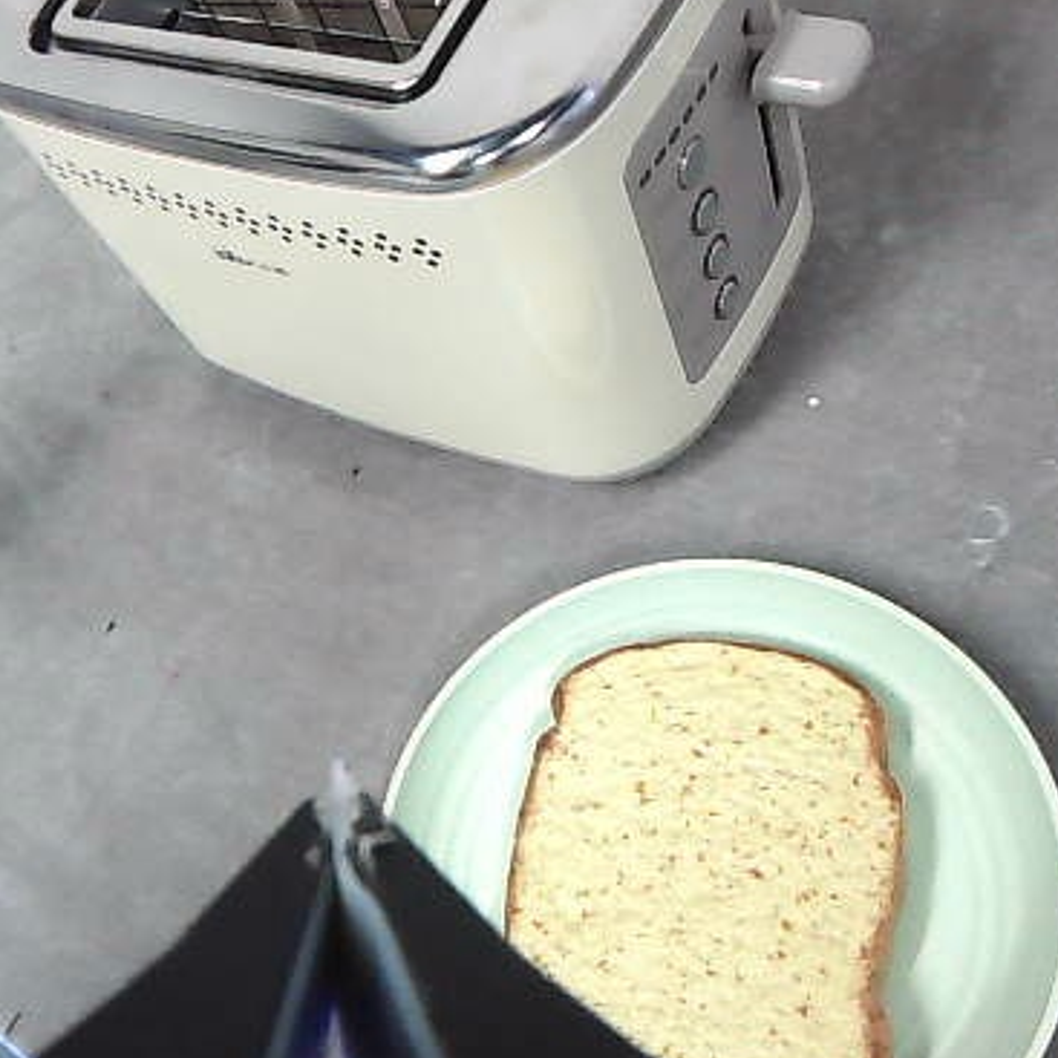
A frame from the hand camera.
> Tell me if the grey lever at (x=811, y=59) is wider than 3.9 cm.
no
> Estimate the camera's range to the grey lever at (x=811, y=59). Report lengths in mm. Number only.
371
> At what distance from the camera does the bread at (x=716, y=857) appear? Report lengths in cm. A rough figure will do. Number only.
39
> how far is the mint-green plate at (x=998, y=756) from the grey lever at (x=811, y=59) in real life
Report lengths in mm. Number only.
206
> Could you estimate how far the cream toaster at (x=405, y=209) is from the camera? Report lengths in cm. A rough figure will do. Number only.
36
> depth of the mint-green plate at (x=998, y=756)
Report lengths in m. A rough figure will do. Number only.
0.37
